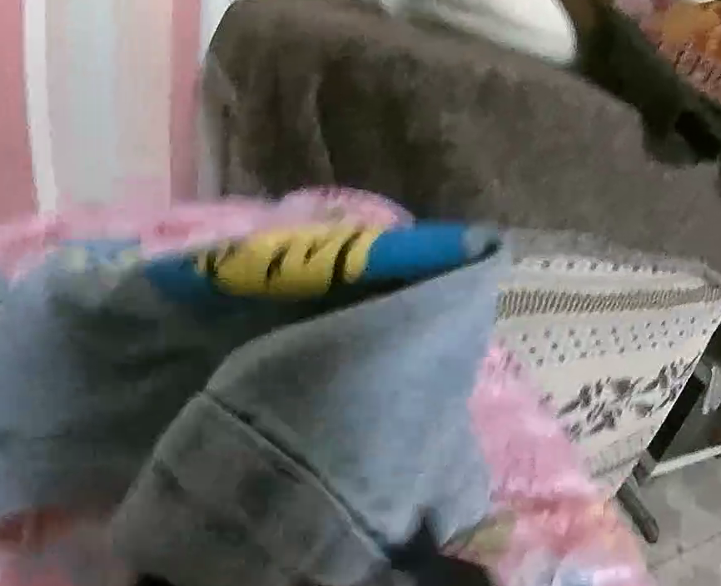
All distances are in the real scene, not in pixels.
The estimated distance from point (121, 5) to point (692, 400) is 1.435 meters.
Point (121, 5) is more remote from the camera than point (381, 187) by 0.230 meters.
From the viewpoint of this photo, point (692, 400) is 1.065 meters away.
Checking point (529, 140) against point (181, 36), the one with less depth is point (529, 140).
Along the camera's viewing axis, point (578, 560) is 0.151 meters out.
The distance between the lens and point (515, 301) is 0.536 meters.
